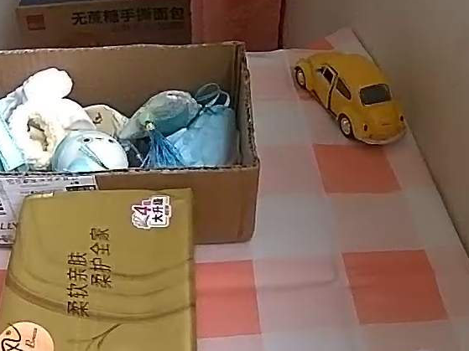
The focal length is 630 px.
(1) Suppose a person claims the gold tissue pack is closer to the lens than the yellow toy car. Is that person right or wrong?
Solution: right
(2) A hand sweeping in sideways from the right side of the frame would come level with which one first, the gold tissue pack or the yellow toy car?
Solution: the yellow toy car
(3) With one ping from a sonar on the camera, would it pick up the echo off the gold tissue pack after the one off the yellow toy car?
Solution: no
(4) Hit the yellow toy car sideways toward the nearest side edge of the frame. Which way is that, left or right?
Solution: right
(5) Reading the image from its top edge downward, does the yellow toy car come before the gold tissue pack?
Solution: yes
